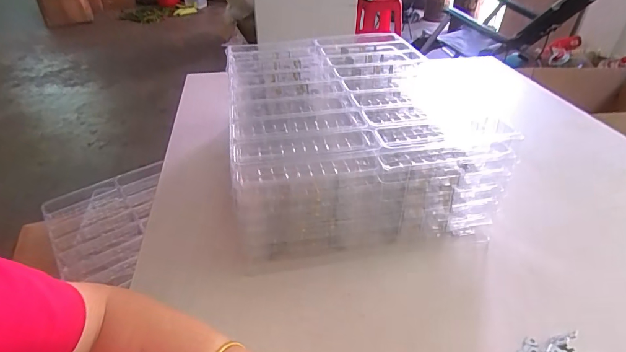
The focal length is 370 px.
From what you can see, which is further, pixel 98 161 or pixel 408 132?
pixel 98 161

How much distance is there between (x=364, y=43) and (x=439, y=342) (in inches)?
21.17

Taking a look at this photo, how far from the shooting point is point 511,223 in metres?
0.543

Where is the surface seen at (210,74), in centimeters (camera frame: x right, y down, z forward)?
(-27.3, -27.1, 98.0)

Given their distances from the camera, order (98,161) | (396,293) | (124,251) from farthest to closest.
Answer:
(98,161) → (124,251) → (396,293)

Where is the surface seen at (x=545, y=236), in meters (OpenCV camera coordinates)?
(0.324, 0.084, 0.518)

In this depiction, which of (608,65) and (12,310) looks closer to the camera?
(12,310)

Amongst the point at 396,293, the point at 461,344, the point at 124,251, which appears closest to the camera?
the point at 461,344

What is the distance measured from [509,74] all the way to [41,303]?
44.65 inches

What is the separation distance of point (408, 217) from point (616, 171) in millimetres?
437

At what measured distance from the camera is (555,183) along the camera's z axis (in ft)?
2.041

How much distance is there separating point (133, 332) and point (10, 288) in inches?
4.02

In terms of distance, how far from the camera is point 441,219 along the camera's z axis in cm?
50.9

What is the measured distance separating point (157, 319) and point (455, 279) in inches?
13.58

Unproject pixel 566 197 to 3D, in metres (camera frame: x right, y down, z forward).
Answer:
(0.402, 0.034, 0.588)

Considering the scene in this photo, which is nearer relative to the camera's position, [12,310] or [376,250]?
[12,310]

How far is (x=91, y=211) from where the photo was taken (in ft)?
2.934

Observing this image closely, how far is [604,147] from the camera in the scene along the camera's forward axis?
0.726 metres

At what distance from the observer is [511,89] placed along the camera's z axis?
39.95 inches

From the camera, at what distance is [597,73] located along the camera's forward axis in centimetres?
214.0

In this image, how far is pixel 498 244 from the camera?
1.684 ft

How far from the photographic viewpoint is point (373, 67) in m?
0.625

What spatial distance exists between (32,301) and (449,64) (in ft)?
3.383
